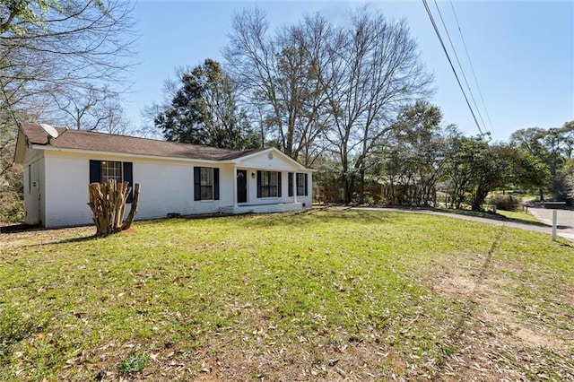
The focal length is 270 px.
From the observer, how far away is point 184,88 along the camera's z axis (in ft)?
83.8

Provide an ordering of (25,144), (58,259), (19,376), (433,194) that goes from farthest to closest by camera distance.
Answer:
(433,194)
(25,144)
(58,259)
(19,376)

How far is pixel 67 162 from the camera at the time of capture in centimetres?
891

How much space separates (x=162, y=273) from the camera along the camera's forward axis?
4340mm

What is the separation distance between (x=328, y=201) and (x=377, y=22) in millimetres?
13983

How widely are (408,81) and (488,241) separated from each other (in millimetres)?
16274

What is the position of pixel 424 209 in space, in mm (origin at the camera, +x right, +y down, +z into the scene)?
(8543, 1141, 16734)

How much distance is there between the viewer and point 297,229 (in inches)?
348

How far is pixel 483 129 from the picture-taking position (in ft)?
47.3

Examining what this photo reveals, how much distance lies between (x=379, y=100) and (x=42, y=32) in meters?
20.3

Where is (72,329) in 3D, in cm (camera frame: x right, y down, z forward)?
(-228, 147, 286)

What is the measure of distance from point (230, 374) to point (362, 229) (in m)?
7.26

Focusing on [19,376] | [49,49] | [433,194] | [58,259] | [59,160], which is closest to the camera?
[19,376]

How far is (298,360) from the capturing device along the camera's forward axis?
8.49 ft

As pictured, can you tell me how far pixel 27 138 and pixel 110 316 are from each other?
994 cm

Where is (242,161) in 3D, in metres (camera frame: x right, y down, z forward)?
(-2.21, -1.45, 13.41)

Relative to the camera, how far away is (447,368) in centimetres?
256

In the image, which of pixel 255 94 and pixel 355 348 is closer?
pixel 355 348

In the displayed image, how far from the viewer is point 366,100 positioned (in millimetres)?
21312

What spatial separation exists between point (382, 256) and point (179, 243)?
455cm

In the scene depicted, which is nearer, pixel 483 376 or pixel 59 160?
pixel 483 376

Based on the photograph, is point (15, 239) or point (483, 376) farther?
point (15, 239)

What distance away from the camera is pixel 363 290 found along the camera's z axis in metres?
4.07
